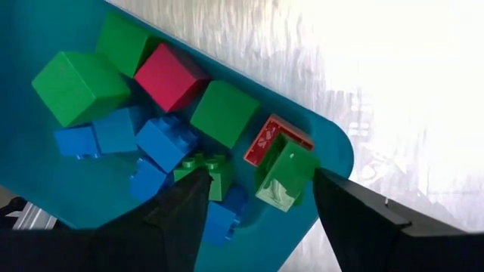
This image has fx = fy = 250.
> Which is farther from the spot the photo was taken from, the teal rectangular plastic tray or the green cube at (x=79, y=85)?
teal rectangular plastic tray
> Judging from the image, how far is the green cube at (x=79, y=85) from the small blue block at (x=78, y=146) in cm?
6.4
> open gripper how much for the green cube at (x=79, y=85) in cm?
4.1
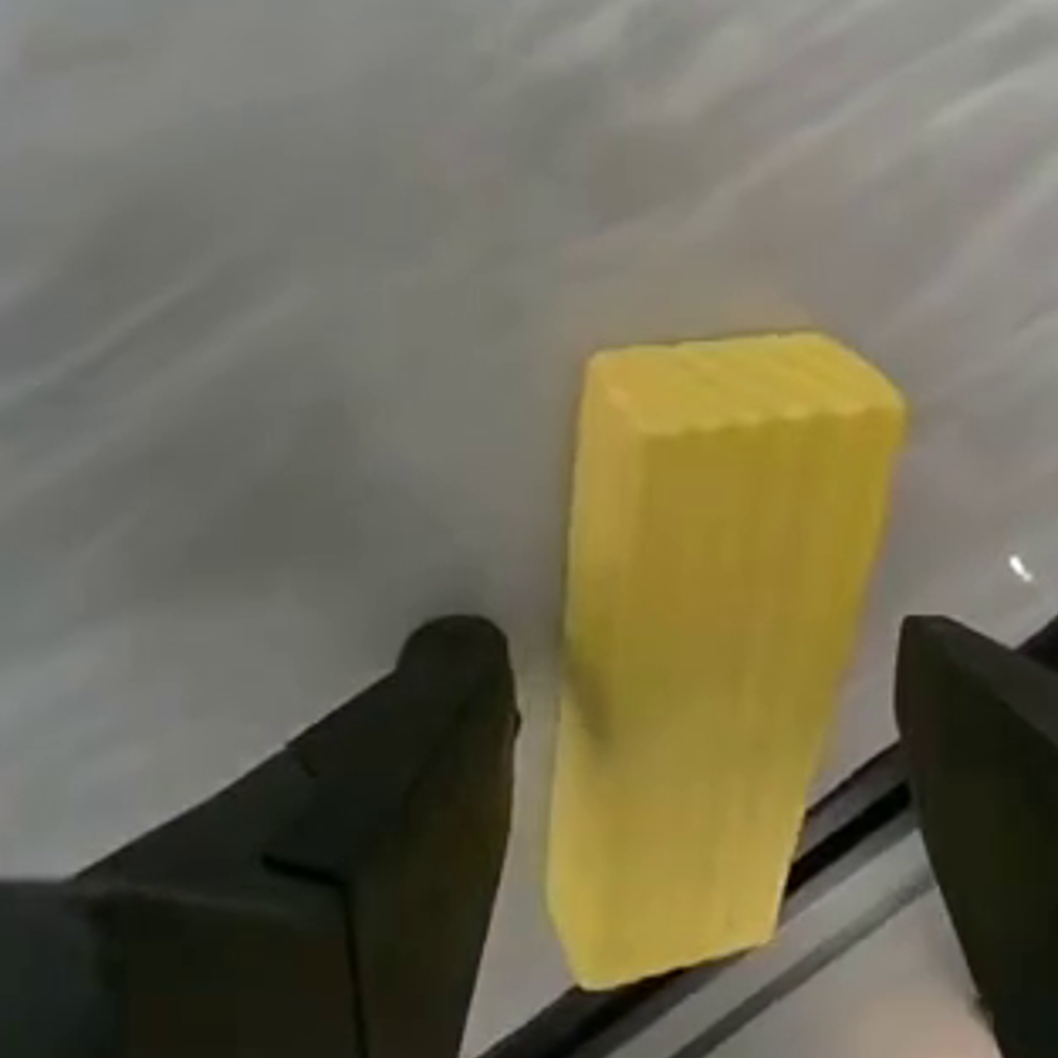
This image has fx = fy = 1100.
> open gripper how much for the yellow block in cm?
2.5
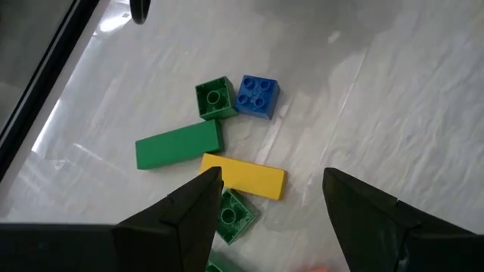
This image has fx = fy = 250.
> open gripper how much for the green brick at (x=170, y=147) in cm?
3.1
